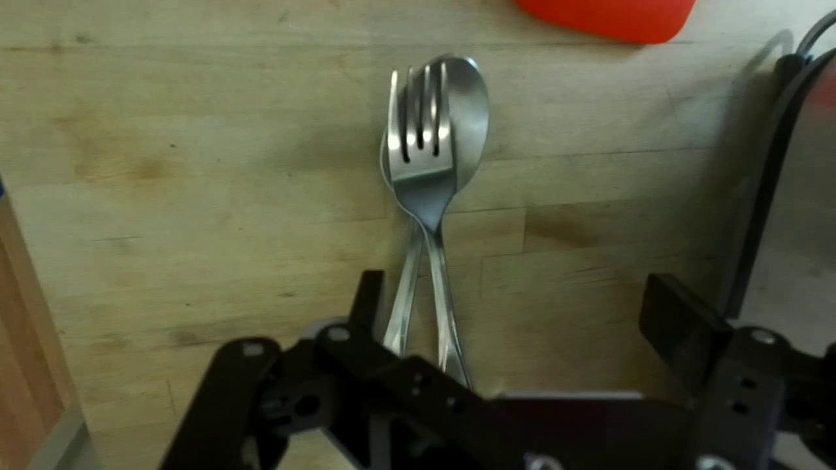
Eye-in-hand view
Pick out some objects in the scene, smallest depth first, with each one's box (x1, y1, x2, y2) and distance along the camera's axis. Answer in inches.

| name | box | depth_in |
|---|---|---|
| silver metal spoon | [380, 55, 489, 356] | 7.0 |
| silver metal fork | [387, 63, 471, 388] | 7.4 |

